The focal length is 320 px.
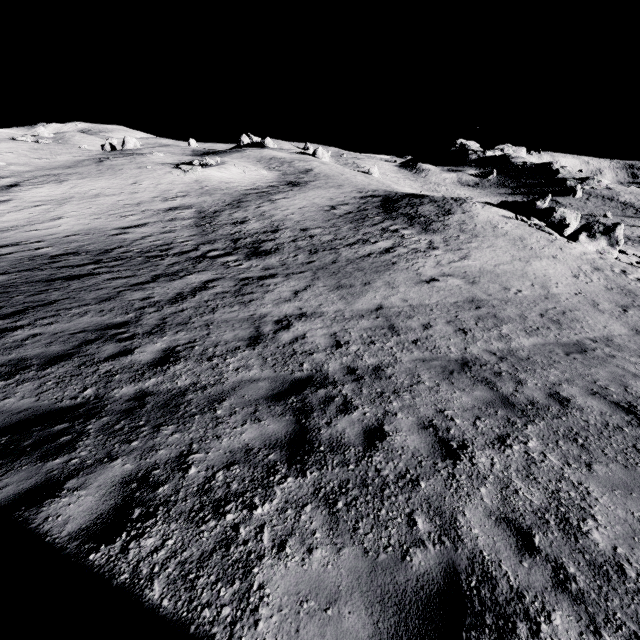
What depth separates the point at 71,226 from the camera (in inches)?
850

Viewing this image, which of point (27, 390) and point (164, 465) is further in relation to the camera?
point (27, 390)

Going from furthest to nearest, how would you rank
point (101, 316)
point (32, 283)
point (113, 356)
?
point (32, 283) → point (101, 316) → point (113, 356)

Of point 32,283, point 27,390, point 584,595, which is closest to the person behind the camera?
point 584,595

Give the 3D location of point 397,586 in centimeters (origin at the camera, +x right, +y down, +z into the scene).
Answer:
(68, 232, 279)

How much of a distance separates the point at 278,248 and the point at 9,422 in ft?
50.5

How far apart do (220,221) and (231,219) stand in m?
0.98

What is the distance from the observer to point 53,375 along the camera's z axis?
20.4 ft

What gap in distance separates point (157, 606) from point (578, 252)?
26475 mm

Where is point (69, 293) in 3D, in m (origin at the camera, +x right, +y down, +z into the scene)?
(-8.60, -0.91, 10.99)

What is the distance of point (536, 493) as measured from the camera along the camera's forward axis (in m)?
3.93

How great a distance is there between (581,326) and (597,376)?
4474 millimetres

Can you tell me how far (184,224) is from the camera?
23.3 meters

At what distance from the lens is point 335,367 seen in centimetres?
722

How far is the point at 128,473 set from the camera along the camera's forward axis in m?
3.78

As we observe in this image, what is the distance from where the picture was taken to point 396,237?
21.4 meters

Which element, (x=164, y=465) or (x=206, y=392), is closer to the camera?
(x=164, y=465)

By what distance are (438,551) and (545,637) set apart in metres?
0.89

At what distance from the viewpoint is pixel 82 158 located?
38.9 meters

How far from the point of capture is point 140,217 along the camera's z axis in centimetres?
2436

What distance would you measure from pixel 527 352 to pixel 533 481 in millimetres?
5492

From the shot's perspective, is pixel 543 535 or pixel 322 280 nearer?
pixel 543 535

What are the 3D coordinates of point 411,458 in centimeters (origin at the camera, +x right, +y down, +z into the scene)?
(126, 190, 439)
